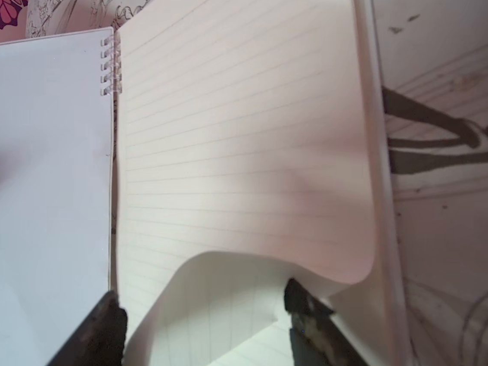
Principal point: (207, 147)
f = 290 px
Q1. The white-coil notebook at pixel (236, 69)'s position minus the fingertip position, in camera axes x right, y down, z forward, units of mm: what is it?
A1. [15, -84, 45]

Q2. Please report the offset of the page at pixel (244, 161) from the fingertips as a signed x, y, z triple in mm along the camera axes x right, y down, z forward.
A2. [18, -43, 39]

